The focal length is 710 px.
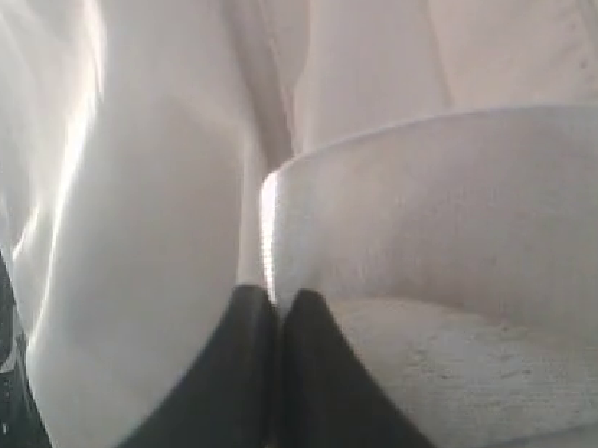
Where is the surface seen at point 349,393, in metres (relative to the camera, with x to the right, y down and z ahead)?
(0.006, 0.020, 0.087)

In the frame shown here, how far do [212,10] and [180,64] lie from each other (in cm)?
2.0

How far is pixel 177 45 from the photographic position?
0.717 feet

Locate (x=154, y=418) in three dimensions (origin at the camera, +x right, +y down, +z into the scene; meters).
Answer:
(-0.016, 0.021, 0.079)

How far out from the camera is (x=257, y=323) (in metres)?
0.10

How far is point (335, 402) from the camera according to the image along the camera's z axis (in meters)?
0.09

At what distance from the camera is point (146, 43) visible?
22.1 centimetres

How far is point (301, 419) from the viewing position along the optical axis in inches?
3.31

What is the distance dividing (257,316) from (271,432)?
0.057 ft

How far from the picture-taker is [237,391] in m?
0.09

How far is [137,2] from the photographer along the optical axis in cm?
22.0

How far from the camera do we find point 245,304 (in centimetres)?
10.9

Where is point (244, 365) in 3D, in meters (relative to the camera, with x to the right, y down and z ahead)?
(-0.007, 0.018, 0.091)

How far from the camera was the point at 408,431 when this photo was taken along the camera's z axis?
8.0cm
